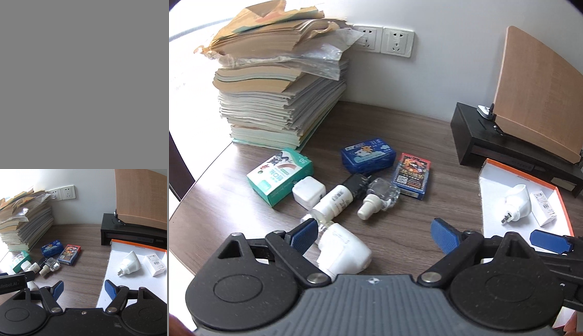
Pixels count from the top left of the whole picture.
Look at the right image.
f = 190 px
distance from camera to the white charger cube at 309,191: 27.6 cm
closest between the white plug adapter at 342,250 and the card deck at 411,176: the white plug adapter
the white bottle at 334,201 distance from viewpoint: 26.6 cm
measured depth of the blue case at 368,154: 34.4 cm
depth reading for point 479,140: 35.6 cm
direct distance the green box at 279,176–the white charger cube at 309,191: 6.2 cm
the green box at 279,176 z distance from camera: 28.7 cm
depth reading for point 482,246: 8.7 cm
